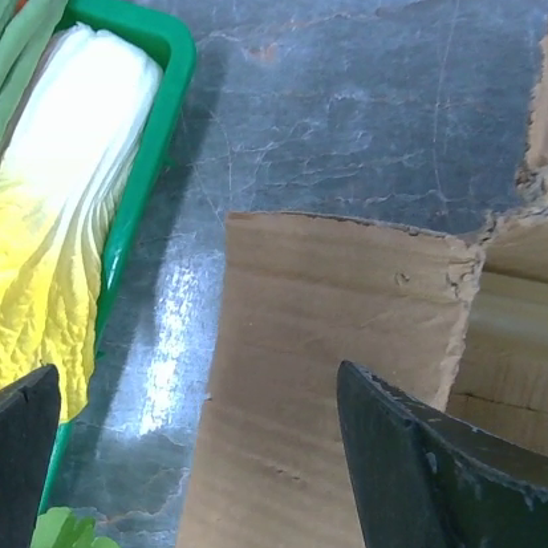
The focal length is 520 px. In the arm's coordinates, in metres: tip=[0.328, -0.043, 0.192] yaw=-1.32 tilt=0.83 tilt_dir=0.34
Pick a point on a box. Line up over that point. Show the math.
Box: at (492, 324)
Going straight down, the gripper lands at: (206, 366)
Gap right in the image ≈ 0.157 m
Gap up in the image ≈ 0.004 m
Image right, in the arm's axes = (cos(yaw), sin(yaw)) = (cos(-1.32), sin(-1.32)) = (0.248, -0.969)
Image up, in the arm's axes = (-sin(yaw), cos(yaw)) = (0.969, 0.248)
Move = gap right × image right + gap up × image up = 0.157 × (0.248, -0.969) + 0.004 × (0.969, 0.248) = (0.043, -0.151) m
Target = tip + move = (0.328, -0.043) + (0.043, -0.151) = (0.371, -0.194) m
Length of the move = √(0.043² + (-0.151)²) = 0.157 m
Lined up before moving (within 0.02 m)? 0.157 ≥ 0.02, so no
